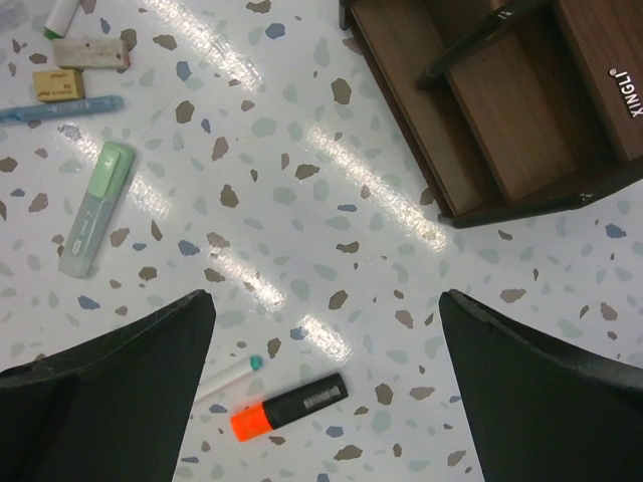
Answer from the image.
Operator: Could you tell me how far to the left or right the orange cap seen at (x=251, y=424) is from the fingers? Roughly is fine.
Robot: 7 cm left
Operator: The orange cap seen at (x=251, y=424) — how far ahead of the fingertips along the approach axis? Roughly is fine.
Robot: 2 cm
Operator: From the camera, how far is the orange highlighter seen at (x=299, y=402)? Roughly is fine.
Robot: 35 cm
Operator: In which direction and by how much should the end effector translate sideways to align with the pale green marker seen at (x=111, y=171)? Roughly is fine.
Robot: 18 cm left
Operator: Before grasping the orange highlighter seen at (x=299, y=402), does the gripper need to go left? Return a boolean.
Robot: True
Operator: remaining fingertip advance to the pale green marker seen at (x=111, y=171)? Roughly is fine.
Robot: 17 cm
